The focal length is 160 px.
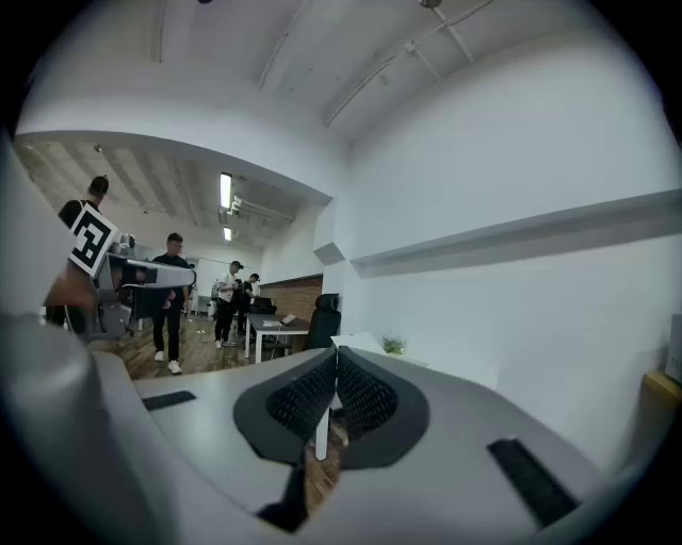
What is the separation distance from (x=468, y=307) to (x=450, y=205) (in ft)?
1.945

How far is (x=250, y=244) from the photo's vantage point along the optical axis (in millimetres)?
5652

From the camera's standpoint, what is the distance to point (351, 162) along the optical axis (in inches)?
70.43

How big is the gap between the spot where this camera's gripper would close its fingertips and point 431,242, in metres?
1.004

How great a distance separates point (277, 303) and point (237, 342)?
127.6 centimetres

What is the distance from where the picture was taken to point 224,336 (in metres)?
2.723

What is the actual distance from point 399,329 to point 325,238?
1040 millimetres

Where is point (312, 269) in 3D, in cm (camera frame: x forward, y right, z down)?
(216.6, -39.7, -0.5)

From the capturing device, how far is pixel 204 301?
4369 millimetres

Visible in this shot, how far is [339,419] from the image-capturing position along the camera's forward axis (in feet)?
3.787

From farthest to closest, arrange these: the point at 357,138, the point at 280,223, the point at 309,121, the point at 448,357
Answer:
1. the point at 280,223
2. the point at 357,138
3. the point at 309,121
4. the point at 448,357

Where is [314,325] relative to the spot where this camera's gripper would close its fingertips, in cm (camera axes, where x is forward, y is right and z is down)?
(136.7, -25.0, 47.3)

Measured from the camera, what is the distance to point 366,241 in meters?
1.334

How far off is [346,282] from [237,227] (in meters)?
4.142

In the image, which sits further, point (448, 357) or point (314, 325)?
point (314, 325)

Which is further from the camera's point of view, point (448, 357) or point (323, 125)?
point (323, 125)

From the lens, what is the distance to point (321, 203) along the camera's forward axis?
1.721m

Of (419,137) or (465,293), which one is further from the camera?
(419,137)

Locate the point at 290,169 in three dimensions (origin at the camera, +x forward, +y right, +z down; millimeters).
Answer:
(1336, -487, -952)

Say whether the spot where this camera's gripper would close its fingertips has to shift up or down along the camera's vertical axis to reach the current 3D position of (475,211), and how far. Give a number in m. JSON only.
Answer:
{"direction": "up", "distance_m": 0.363}

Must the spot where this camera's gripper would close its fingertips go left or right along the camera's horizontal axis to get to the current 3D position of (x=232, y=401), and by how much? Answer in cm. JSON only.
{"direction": "left", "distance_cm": 3.2}

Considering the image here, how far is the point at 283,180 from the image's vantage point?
1369mm

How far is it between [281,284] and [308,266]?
170.8 centimetres

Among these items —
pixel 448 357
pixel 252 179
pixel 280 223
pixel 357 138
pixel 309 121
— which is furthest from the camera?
pixel 280 223

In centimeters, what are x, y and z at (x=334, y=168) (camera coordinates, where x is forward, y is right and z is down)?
(164.4, -8.8, -115.5)

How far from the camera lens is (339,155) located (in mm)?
1716

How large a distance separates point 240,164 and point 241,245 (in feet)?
17.247
